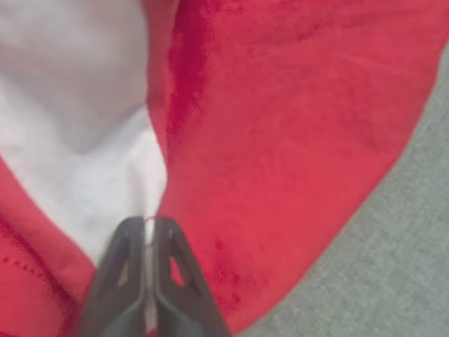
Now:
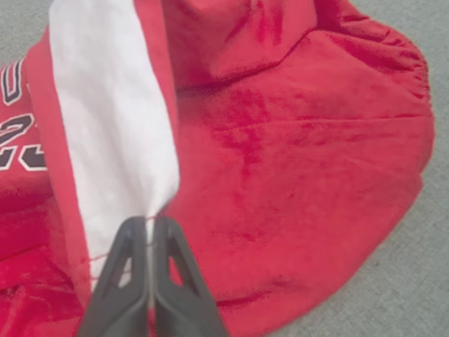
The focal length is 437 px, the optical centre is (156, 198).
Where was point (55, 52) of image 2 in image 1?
moved
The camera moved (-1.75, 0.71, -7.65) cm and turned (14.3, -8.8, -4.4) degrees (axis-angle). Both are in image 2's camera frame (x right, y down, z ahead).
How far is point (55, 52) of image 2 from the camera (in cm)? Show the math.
In image 1: it moved, so can't triangulate
Estimated depth ≈ 13.8 cm
